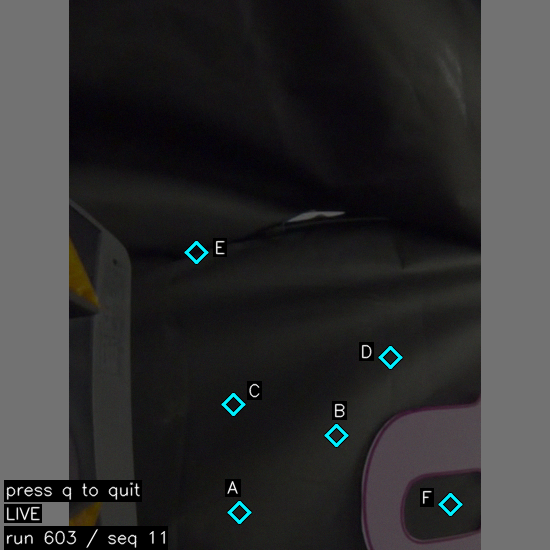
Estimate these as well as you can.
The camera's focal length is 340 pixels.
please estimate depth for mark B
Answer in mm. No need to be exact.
473 mm.
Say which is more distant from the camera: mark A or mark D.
Mark D.
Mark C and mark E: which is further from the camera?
Mark E.
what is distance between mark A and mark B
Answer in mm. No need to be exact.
209 mm.
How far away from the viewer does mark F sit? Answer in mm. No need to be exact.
408 mm.
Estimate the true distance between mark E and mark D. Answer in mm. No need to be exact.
405 mm.
